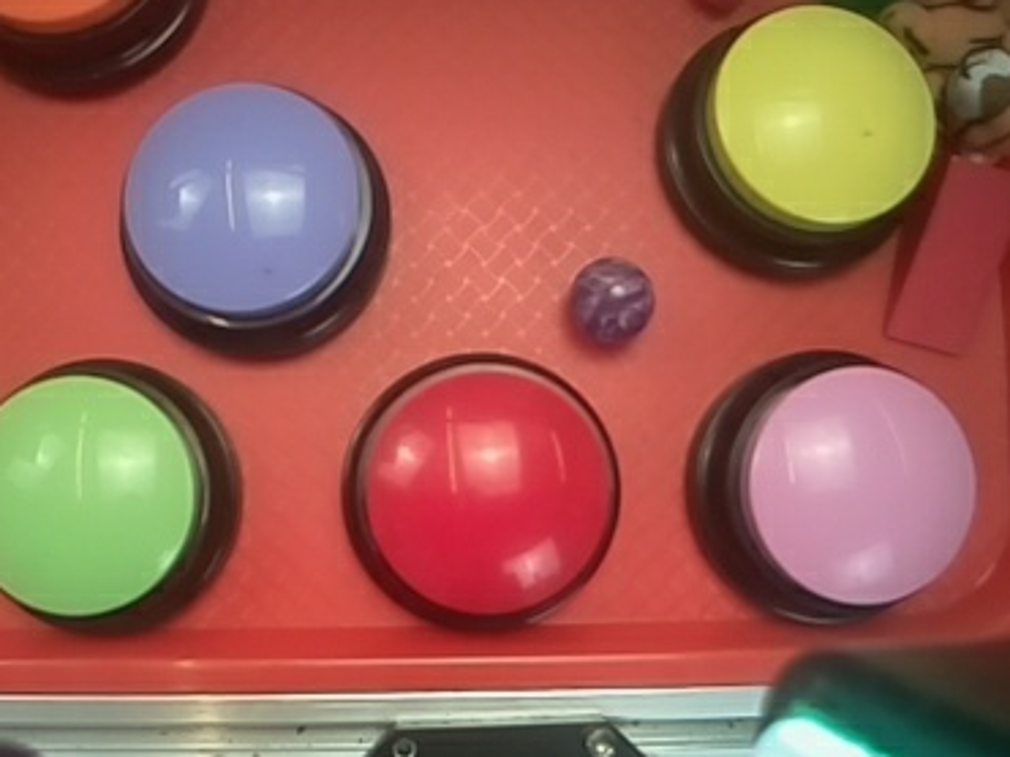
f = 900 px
the purple button width, estimated: 0.074 m
closer: the purple button or the red tray: the purple button
